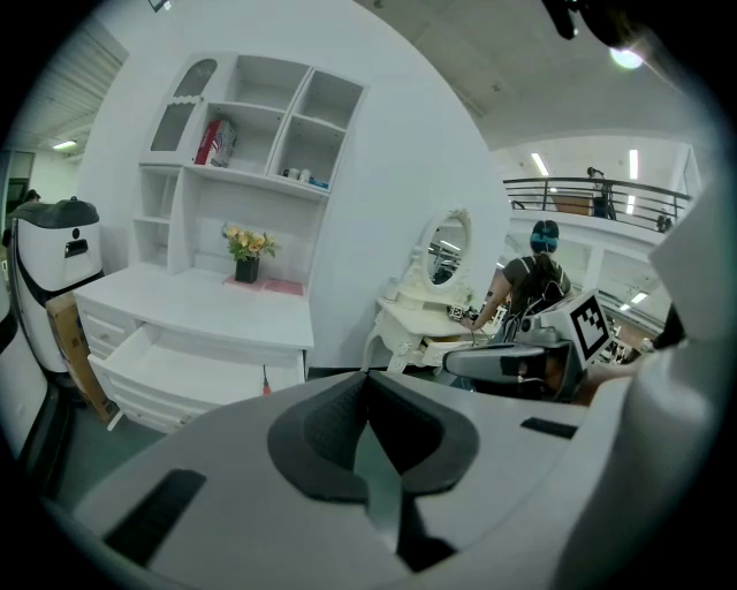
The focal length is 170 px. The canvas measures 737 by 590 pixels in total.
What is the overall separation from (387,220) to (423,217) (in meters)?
0.30

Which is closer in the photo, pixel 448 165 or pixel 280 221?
pixel 280 221

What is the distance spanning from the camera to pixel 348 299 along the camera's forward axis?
3.969ft

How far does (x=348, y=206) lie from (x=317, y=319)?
2.547ft

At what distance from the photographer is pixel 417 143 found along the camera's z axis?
1.00 meters

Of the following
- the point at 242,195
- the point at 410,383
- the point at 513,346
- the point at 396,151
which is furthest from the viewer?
the point at 396,151

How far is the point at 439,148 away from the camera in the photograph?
1065 millimetres

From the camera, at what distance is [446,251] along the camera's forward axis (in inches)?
56.32

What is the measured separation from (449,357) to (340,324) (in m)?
1.14

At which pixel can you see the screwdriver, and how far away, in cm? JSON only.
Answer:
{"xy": [265, 384], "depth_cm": 45.2}

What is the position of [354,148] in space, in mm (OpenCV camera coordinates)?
(-81, -869, 889)

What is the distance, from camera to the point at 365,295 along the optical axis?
49.35 inches

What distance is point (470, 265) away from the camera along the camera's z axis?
1.47 metres

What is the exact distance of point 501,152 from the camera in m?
2.98

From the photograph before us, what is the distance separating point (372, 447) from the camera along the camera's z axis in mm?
808

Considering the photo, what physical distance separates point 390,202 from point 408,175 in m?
0.24

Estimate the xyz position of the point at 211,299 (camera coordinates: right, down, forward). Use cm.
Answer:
(-61.8, 3.8, 55.0)

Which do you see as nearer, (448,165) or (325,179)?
(325,179)
